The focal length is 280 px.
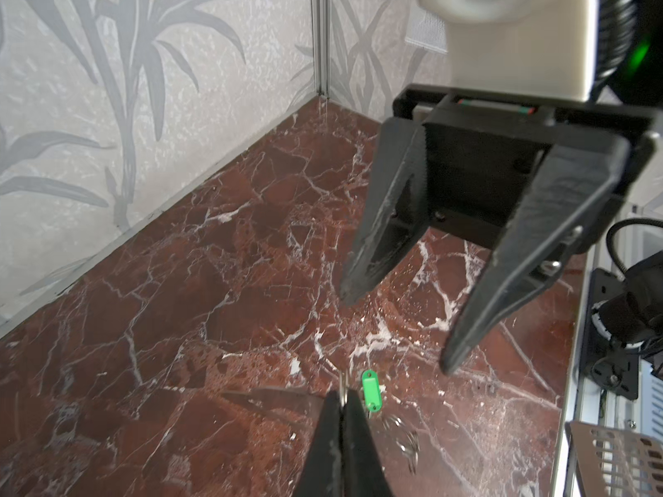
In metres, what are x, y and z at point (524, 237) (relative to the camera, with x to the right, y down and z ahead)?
(0.064, -0.003, 0.089)

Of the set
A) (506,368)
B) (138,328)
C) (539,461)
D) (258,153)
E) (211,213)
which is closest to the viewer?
(539,461)

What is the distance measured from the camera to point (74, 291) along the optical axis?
45.7 centimetres

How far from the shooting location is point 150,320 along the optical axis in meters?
0.433

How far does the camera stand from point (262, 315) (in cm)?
43.8

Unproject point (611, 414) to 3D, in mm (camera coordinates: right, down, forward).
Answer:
(381, 212, 362)

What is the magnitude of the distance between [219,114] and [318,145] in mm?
217

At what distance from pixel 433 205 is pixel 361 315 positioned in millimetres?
310

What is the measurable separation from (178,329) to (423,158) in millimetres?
428

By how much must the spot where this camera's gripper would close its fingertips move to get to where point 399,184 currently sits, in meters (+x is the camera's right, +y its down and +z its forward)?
(0.026, -0.076, 0.026)

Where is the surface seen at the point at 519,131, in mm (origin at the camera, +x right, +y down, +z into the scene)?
(70, -41, 100)

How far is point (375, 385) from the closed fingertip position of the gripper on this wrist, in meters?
0.318

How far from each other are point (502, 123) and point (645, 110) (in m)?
0.043

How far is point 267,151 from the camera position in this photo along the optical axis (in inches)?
25.38

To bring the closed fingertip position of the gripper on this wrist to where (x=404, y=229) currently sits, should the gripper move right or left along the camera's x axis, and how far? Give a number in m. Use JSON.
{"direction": "right", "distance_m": 0.036}

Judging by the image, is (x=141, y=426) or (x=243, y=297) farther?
(x=243, y=297)

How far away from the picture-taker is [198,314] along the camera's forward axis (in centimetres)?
43.9

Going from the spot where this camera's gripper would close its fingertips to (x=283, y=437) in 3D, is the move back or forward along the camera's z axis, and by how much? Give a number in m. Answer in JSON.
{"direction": "forward", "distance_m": 0.259}

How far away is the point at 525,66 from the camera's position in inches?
3.89

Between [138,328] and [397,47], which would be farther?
[397,47]

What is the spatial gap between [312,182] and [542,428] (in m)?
0.531

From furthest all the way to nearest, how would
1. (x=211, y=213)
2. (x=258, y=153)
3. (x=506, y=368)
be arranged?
(x=258, y=153), (x=211, y=213), (x=506, y=368)

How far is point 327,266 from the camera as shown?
486mm

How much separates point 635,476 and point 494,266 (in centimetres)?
45.3

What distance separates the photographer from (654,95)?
0.436 ft

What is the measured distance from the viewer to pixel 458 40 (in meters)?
0.104
